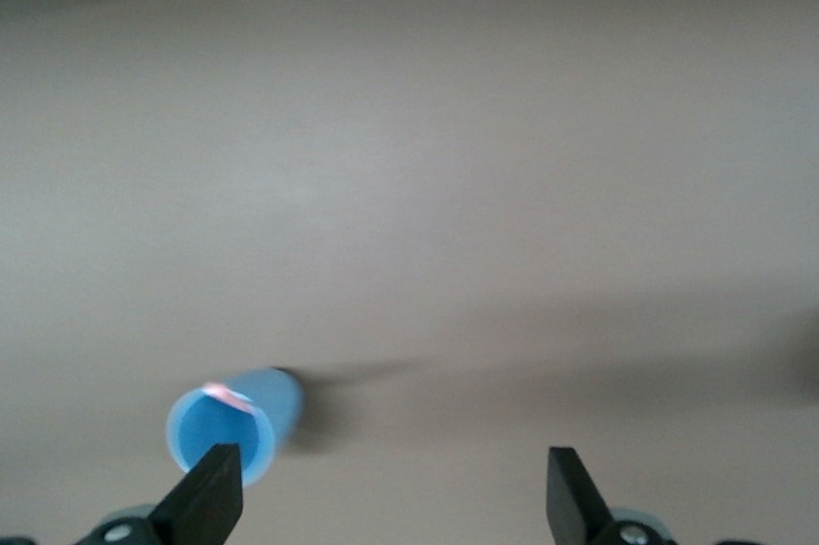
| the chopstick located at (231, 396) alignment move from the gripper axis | left by 0.14 metres, down by 0.06 metres |
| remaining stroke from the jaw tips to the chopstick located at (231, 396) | 0.22 metres |
